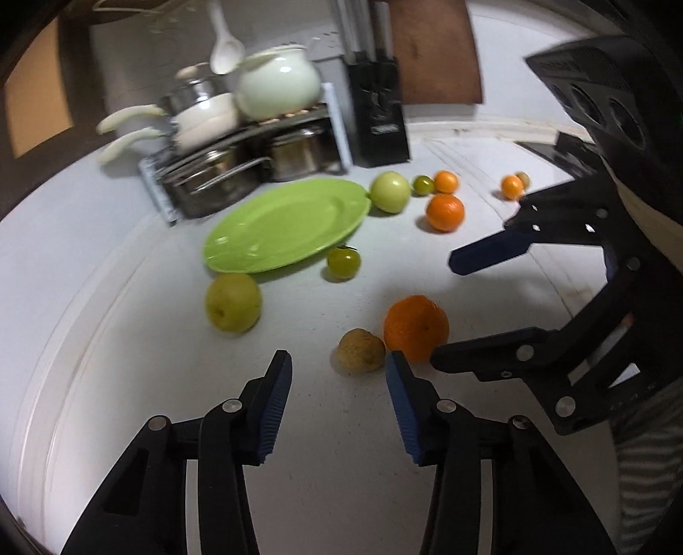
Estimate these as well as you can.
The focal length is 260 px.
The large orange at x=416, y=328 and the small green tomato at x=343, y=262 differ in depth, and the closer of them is the large orange.
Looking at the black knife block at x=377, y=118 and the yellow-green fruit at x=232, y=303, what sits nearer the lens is the yellow-green fruit.
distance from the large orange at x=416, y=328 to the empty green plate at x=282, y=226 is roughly 0.244 m
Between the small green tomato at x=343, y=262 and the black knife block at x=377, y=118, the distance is 0.319 m.
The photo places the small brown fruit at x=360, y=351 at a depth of 0.150 m.
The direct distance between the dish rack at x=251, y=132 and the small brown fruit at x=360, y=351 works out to 0.399 m.
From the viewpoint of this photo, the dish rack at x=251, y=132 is 0.364 m away.
